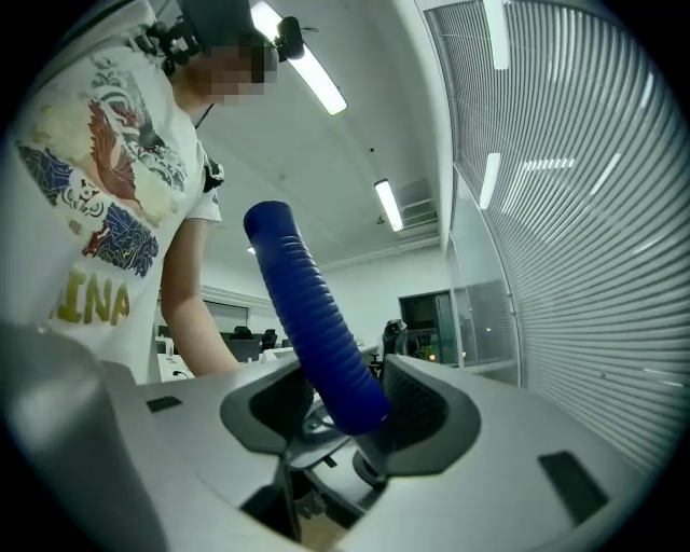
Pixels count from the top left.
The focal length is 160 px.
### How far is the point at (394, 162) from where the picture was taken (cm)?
I'd say 260.9 centimeters.

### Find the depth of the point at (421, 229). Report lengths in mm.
Around 3585 millimeters.

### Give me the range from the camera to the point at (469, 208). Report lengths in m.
The depth is 1.276 meters.

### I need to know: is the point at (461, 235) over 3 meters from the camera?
no

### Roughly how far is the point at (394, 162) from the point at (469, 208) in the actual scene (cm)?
It comes to 200.7 centimeters.

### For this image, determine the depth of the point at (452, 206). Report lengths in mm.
I'd say 1790 millimeters.

